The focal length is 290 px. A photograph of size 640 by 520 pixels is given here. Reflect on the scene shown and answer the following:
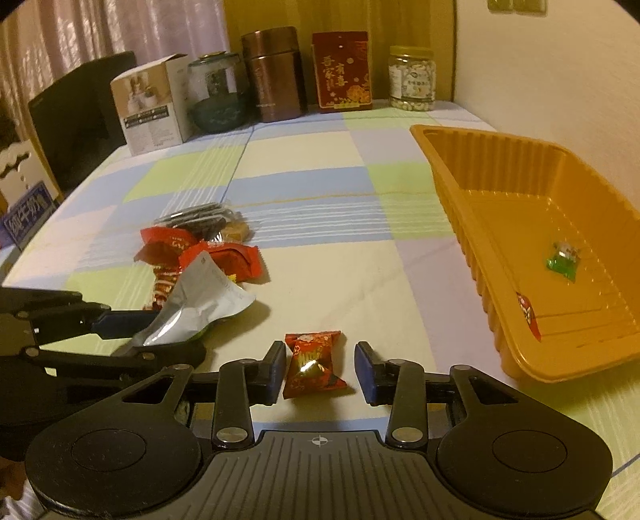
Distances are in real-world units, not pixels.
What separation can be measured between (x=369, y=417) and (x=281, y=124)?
0.529m

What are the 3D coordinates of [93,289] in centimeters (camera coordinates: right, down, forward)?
(-22.4, 1.2, 23.9)

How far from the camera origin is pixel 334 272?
22.4 centimetres

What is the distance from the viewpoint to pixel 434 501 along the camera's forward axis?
0.038 meters

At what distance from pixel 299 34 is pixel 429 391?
67.3 cm

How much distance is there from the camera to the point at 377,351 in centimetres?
17.3

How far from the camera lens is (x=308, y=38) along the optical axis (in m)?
0.481

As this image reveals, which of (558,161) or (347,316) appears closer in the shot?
(347,316)

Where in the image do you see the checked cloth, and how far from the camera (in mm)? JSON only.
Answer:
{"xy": [320, 193], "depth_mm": 311}

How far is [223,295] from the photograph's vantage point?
18.9 centimetres

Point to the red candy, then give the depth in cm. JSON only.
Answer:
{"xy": [315, 363], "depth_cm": 14.0}

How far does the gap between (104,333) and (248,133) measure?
459mm

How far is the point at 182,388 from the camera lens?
74mm

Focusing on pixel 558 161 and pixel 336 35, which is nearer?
pixel 558 161

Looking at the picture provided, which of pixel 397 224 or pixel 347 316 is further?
pixel 397 224

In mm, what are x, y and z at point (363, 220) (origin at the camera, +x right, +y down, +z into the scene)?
(41, -52, 267)

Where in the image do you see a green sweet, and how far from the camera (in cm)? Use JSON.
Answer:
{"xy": [564, 259], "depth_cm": 18.9}

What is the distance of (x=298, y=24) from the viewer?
0.458 m

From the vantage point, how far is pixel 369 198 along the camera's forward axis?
0.292 meters

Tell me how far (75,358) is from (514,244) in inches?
12.43

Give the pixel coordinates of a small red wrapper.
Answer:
(528, 314)
